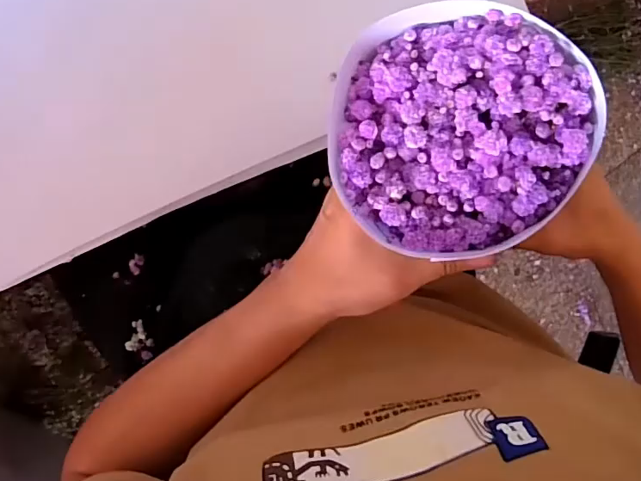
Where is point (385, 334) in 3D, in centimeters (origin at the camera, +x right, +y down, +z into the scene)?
(4.4, 6.5, 35.7)

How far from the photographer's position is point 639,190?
122.2cm

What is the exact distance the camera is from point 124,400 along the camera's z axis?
339 millimetres

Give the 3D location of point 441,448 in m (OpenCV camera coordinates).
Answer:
(0.057, 0.102, 0.240)

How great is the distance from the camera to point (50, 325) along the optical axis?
887mm

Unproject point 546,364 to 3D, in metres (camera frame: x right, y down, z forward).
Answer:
(0.141, 0.081, 0.309)

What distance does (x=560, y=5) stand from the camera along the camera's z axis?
3.847 ft

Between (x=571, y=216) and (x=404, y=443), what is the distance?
0.648ft

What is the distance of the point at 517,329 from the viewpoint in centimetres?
37.2

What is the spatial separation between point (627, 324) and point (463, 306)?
143mm

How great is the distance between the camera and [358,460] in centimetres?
24.9

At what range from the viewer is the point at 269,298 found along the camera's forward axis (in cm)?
33.8

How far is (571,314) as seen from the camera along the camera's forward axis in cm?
120.1

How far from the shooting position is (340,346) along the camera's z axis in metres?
0.351
